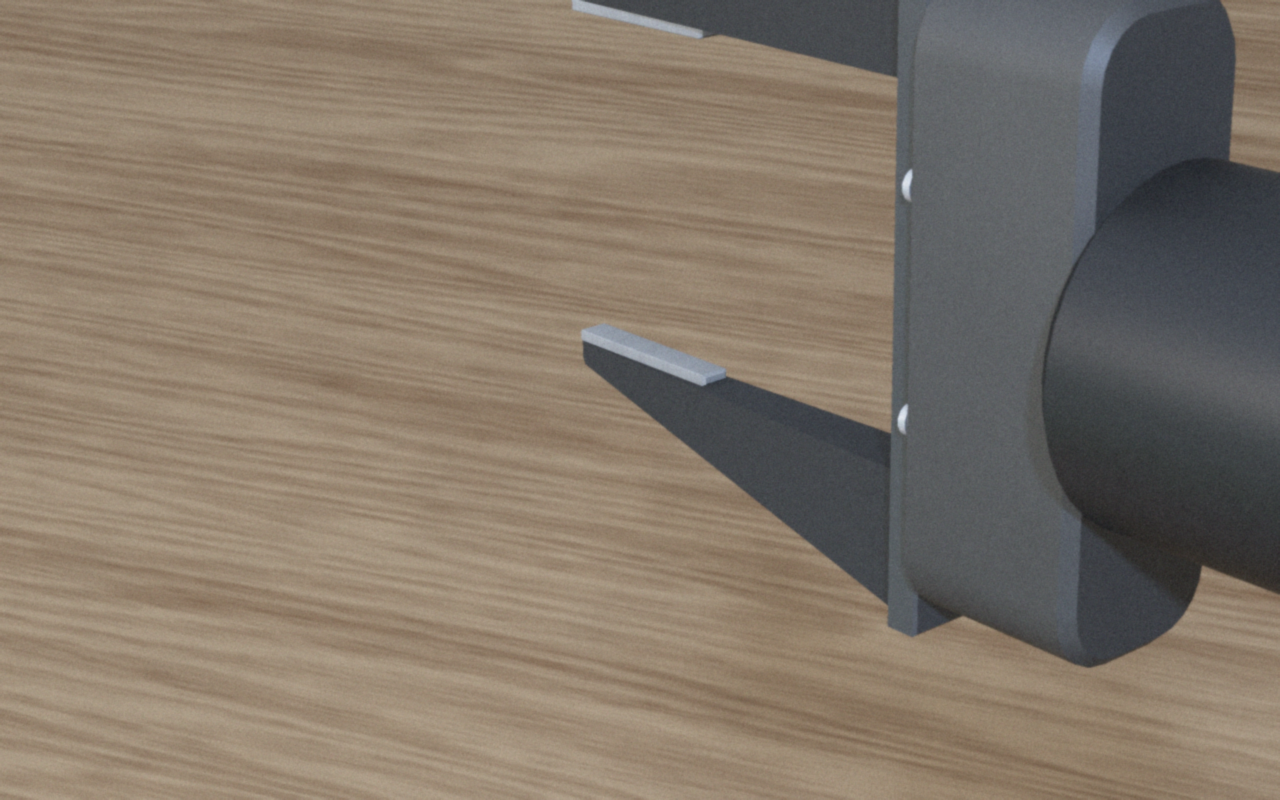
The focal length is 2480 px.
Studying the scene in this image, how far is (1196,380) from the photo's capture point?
0.291 m

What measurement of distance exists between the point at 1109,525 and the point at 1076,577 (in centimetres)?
1.4

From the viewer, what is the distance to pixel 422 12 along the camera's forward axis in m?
2.099

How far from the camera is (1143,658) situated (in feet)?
4.973

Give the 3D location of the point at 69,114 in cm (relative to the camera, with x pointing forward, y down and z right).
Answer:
(205.2, -23.6, -47.2)

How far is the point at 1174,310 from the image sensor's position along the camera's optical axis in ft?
0.968

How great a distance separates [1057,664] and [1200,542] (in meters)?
1.242

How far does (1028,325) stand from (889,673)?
4.021 ft

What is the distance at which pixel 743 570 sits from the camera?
63.19 inches

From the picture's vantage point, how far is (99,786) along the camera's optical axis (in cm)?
153.8

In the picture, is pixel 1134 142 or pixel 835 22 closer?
pixel 1134 142

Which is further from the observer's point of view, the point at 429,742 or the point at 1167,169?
the point at 429,742

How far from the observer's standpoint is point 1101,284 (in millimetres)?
303

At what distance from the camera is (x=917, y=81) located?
0.327 metres

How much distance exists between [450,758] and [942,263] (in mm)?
1224

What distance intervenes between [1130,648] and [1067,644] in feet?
0.041

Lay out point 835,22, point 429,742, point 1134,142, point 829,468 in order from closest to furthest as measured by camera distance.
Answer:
point 1134,142, point 835,22, point 829,468, point 429,742

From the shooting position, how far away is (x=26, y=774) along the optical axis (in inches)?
61.08

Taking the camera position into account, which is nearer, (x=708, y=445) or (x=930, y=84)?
(x=930, y=84)

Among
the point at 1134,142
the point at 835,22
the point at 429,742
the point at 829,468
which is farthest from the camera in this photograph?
the point at 429,742

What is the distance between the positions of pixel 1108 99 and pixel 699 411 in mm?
111

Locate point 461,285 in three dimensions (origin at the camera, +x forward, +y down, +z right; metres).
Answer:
(1.840, -0.085, -0.132)

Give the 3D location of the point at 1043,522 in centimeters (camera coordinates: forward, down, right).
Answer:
(32.9, 1.6, 5.3)
